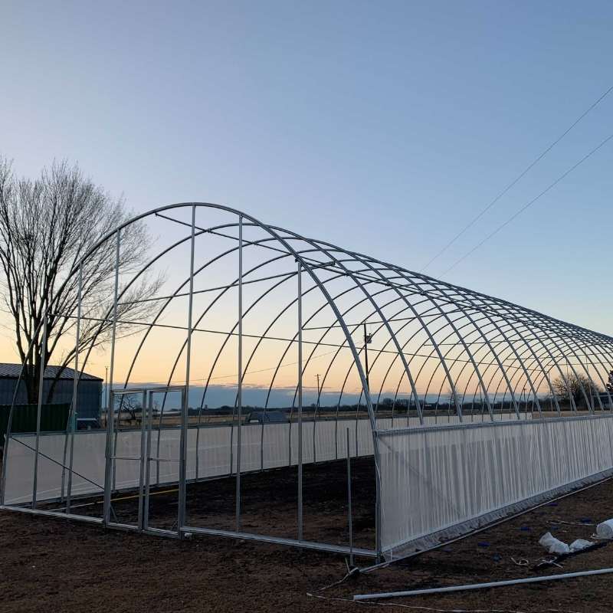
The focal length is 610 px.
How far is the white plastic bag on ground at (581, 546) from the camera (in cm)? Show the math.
Edges: (569, 549), (594, 542)
Physical span: about 39.6 cm
Span in pixels = sqrt((594 - 569)^2 + (549 - 542)^2) = 26 px
Depth = focal length * physical span / span in pixels = 610 * 39.6 / 26 = 929.1 cm
